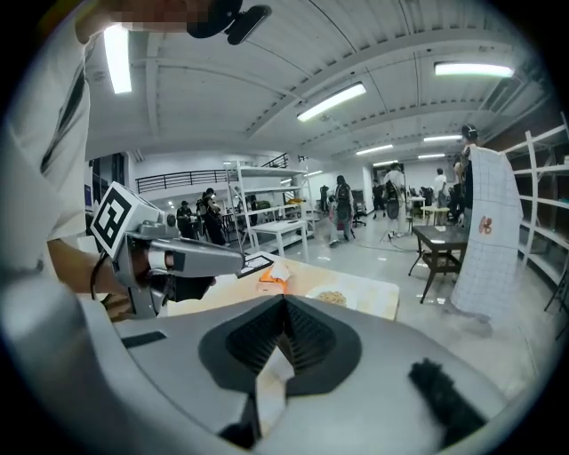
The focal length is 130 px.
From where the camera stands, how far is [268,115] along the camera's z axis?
2036 mm

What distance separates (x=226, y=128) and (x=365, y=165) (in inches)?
204.14

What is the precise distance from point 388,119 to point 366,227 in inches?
117.93

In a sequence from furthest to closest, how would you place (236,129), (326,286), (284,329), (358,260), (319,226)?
(319,226), (236,129), (358,260), (326,286), (284,329)

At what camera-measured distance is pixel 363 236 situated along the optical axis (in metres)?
3.129

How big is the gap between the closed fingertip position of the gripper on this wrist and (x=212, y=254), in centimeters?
7.8

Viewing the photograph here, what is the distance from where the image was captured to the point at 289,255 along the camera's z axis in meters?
2.747

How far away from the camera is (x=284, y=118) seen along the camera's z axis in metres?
2.299

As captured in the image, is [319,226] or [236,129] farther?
[319,226]

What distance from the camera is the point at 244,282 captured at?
54.2cm

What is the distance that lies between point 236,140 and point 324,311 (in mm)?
3404

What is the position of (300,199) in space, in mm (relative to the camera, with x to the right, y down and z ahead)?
(362, -717, 3363)

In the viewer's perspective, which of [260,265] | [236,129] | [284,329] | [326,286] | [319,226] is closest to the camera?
[284,329]

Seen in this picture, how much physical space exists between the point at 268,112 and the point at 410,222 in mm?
4286

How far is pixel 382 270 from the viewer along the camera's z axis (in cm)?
165.2

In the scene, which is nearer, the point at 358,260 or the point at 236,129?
the point at 358,260

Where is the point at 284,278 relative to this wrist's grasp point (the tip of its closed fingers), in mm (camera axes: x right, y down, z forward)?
(-2, 120, 328)

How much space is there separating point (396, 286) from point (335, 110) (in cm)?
326.3

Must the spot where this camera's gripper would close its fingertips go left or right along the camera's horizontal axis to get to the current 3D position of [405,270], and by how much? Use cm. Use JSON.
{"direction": "right", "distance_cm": 169.6}

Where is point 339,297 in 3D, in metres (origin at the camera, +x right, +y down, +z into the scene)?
(0.157, 0.210, 0.361)

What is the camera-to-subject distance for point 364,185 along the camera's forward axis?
4.881 metres

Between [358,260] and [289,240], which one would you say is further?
[289,240]

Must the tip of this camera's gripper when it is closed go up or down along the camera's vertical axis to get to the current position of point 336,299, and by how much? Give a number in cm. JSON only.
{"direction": "down", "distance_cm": 15.9}

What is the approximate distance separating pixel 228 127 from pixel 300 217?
2.798 m

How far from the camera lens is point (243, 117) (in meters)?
2.081

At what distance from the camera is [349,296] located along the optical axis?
1.173 feet

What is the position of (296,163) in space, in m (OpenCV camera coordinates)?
(0.291, -1.911, 3.784)
